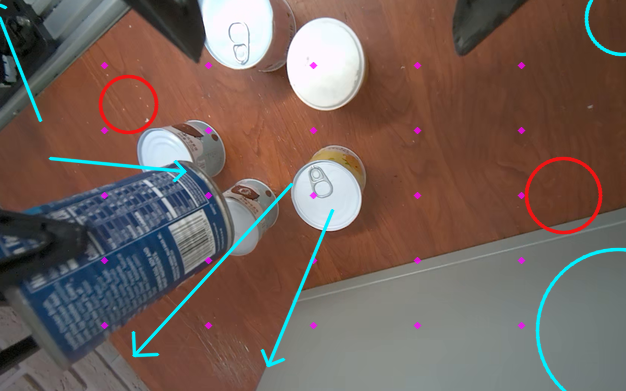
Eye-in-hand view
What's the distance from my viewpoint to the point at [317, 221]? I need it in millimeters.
Approx. 279 millimeters
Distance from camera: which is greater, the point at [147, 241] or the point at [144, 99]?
The point at [144, 99]
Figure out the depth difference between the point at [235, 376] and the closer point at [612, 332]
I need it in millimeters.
Approx. 367 millimeters
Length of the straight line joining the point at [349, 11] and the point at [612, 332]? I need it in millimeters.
Approx. 329 millimeters
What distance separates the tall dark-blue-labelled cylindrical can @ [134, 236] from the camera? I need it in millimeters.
Approx. 157 millimeters
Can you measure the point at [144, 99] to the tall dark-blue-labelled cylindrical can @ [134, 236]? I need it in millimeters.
Approx. 275 millimeters
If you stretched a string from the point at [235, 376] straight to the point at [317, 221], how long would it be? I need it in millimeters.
Approx. 441 millimeters
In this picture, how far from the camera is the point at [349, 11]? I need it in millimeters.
Approx. 253 millimeters
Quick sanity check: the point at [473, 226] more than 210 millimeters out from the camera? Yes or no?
Yes
